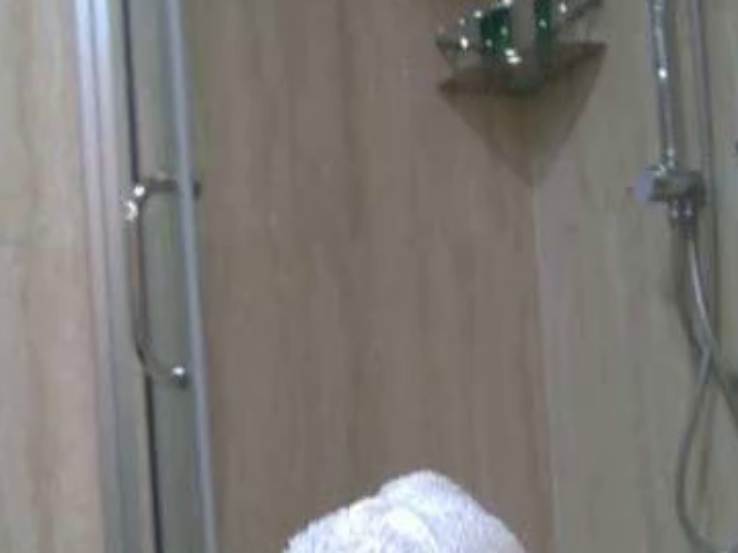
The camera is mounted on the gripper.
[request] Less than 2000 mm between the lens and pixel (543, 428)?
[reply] yes
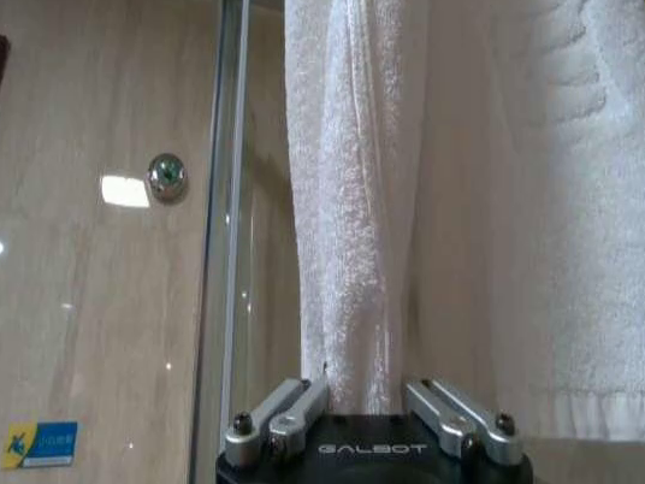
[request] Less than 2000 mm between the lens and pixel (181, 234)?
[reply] yes
